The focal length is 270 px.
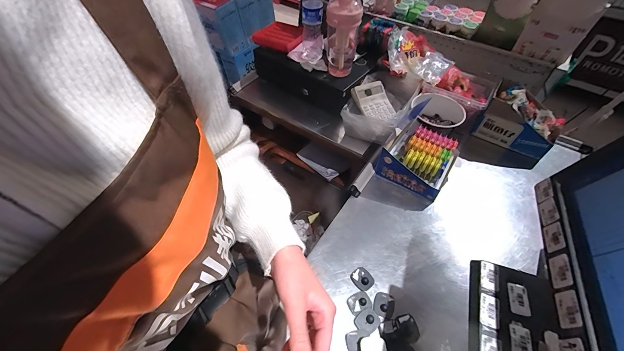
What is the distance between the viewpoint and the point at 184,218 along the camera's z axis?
8.38 inches

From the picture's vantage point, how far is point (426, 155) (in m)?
0.687

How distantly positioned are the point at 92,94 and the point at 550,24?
1.204 meters

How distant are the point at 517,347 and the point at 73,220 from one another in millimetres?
419

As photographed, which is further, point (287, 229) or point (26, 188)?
point (287, 229)

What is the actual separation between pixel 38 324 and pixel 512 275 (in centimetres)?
45.3

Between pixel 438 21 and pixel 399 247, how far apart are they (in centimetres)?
92.0

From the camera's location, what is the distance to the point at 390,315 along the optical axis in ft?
1.767

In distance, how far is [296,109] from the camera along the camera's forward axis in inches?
39.78

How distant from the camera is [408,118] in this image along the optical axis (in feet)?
2.441

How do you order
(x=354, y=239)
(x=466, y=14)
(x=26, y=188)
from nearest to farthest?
(x=26, y=188) < (x=354, y=239) < (x=466, y=14)

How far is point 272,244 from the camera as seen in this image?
32.0 centimetres

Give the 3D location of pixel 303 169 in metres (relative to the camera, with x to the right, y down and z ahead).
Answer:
(-0.034, -0.023, 1.044)

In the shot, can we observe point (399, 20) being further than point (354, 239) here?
Yes

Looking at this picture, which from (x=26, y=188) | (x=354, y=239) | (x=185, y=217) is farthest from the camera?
(x=354, y=239)

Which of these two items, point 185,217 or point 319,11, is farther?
point 319,11

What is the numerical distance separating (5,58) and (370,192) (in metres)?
0.693

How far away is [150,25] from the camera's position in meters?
0.194

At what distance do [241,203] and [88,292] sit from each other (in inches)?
7.78

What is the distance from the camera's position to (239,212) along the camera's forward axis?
0.353m

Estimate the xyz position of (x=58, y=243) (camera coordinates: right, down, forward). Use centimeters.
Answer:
(-14.5, 3.9, 15.3)

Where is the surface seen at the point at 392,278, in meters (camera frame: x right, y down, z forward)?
(0.176, 0.226, 0.590)

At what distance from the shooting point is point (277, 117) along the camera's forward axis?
0.961m
